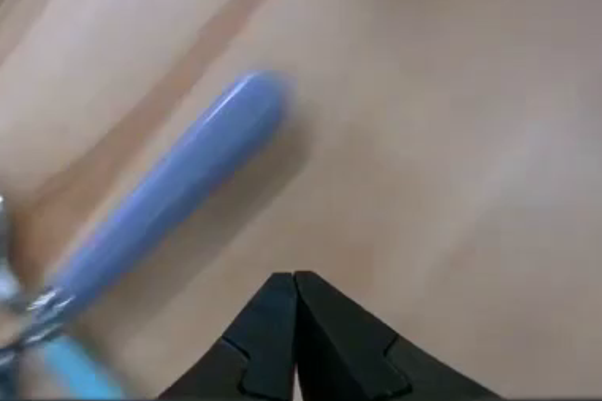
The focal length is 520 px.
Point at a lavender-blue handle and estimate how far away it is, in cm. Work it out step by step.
Pixel: (232, 130)
Endpoints: (35, 318), (283, 81)
Size in the image = √((283 - 35)² + (318 - 81)²) = 343 px
Actual size ≈ 9.9 cm
Distance from the camera = focal length × actual size / size in the image = 520 × 9.9 / 343 = 15.0 cm
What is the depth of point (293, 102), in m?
0.145
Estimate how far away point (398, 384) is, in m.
0.061
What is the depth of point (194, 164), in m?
0.141
